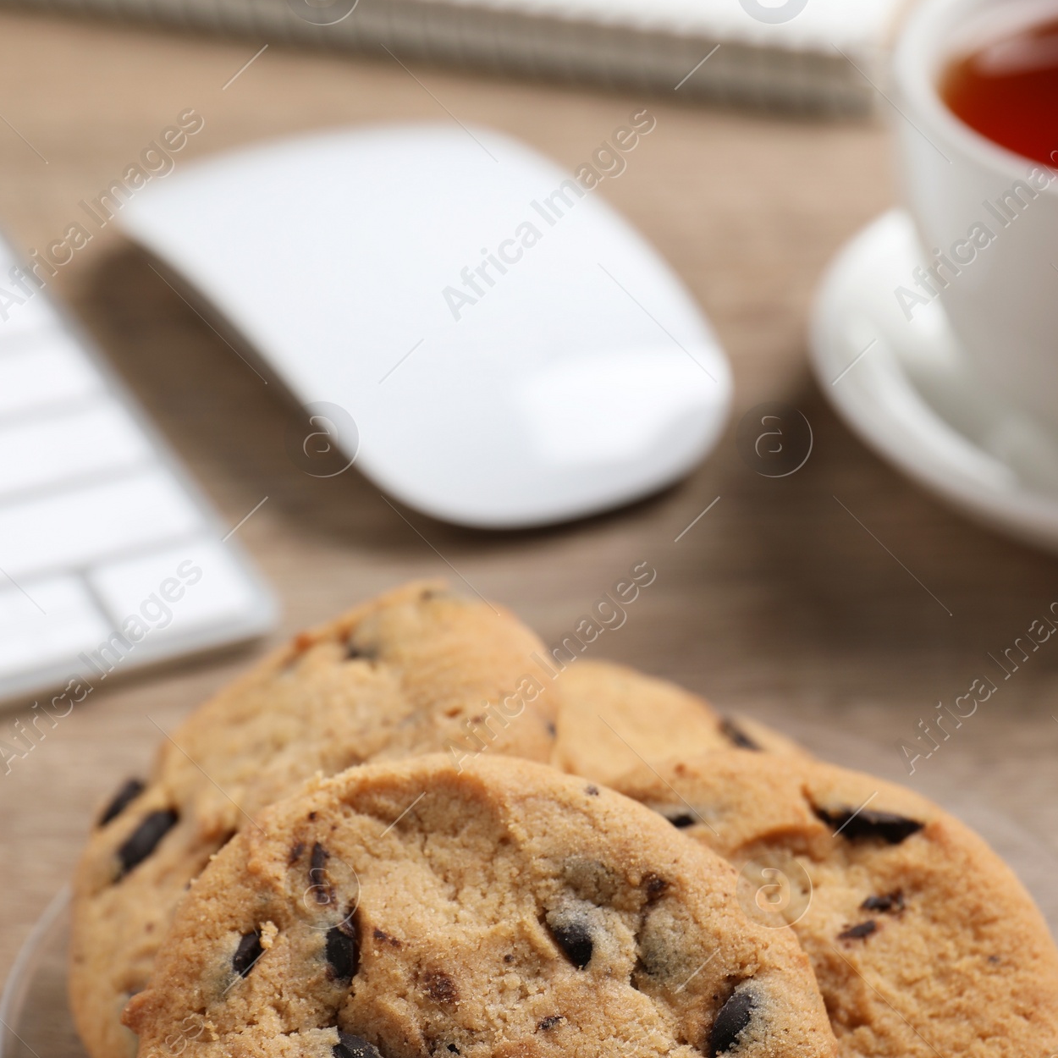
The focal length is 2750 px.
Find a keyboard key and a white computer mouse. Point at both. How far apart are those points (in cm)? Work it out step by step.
Keyboard key: pixel (22, 457), depth ≈ 44.7 cm
White computer mouse: pixel (449, 318), depth ≈ 46.2 cm
Offset in the image plane ≈ 7.3 cm
Depth offset = 46.2 - 44.7 = 1.5 cm
Total distance = √(offset in the image plane² + depth offset²) = √(7.3² + 1.5²) = 7.5 cm
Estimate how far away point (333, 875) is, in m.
0.315
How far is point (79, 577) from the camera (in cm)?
42.5
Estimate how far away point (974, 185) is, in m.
0.408
